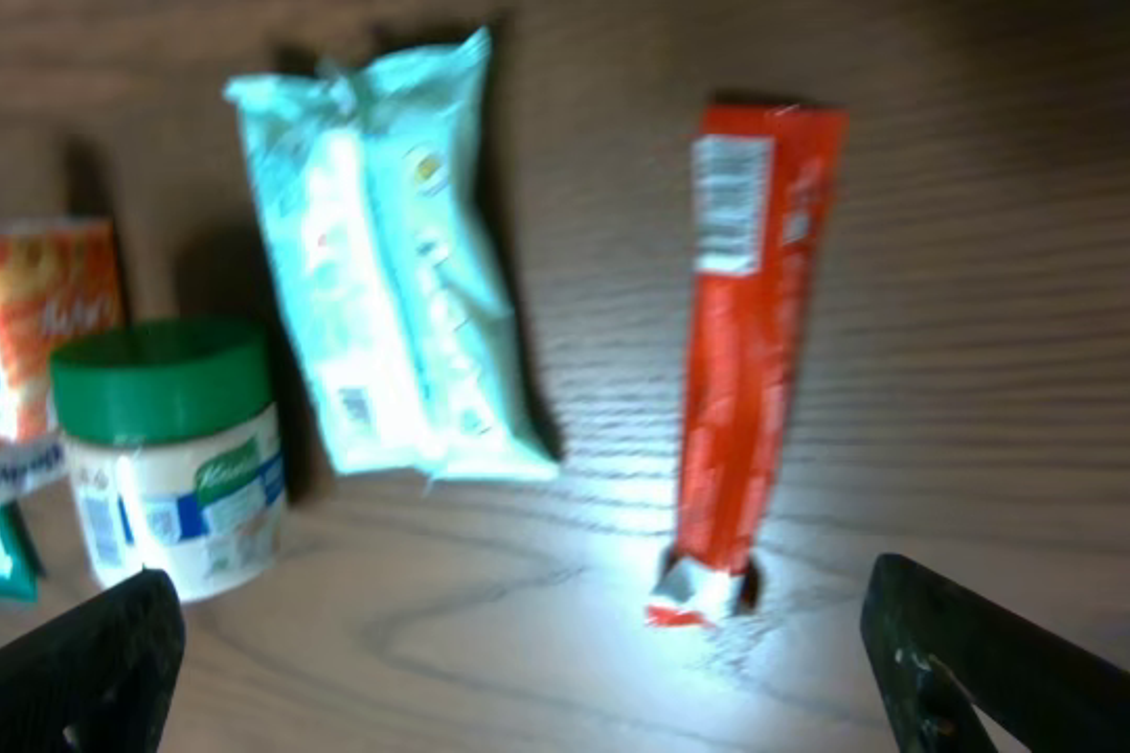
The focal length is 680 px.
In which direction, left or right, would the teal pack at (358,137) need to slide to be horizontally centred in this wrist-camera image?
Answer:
Right.
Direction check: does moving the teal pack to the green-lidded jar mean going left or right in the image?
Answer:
Left.
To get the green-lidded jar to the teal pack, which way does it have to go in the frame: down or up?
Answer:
Up.
